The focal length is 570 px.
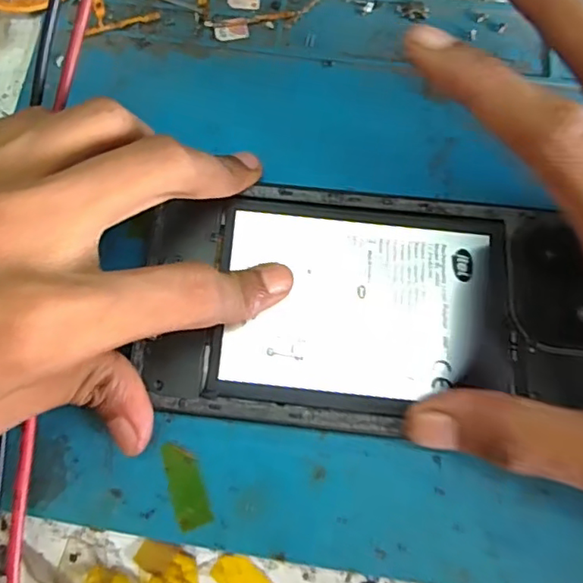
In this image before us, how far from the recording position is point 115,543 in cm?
17.7

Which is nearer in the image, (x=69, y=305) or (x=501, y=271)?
(x=69, y=305)

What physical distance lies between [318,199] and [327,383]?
58 millimetres

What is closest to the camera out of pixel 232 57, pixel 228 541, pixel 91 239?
pixel 91 239

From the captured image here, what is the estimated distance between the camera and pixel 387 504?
18.3 centimetres

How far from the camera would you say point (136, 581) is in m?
0.18

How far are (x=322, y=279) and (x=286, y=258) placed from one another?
0.01 meters

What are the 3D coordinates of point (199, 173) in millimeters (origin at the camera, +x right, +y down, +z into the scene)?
(-26, -34, 155)

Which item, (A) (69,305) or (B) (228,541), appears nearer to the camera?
(A) (69,305)

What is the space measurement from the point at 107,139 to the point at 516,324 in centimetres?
13.5

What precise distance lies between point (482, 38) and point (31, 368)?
193mm

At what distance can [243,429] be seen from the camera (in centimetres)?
18.2

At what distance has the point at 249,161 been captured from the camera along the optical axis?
18.5 centimetres

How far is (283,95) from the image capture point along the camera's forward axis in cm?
20.4

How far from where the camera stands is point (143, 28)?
0.20 metres

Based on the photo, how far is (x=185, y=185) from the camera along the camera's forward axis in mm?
151

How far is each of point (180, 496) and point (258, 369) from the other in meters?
0.04

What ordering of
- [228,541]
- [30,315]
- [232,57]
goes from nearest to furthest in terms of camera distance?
[30,315]
[228,541]
[232,57]

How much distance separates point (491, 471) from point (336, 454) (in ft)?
0.15

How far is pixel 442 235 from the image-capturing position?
19.0 centimetres

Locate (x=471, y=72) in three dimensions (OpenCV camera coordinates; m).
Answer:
(0.044, -0.055, 0.136)

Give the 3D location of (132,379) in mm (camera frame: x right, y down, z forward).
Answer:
(-47, 24, 168)

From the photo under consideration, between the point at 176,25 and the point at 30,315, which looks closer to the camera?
the point at 30,315
